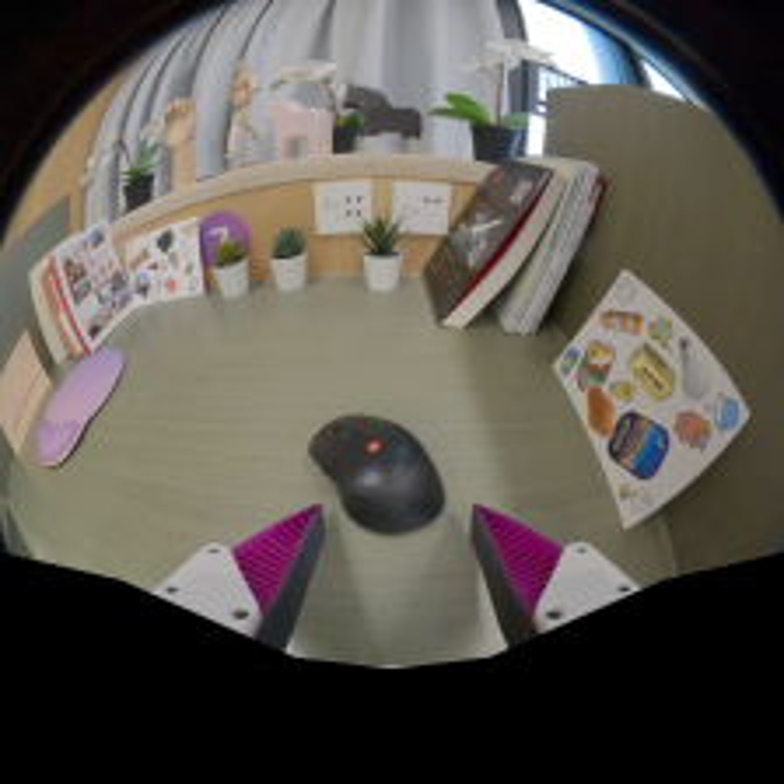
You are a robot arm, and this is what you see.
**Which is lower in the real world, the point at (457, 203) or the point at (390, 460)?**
The point at (390, 460)

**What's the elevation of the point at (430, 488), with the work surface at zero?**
30 mm

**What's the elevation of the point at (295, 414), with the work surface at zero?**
0 mm

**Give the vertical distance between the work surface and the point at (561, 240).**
138 mm

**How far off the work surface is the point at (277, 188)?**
166 mm

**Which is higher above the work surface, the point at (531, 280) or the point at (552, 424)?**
The point at (531, 280)

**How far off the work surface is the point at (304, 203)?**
133 mm

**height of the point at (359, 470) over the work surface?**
40 mm

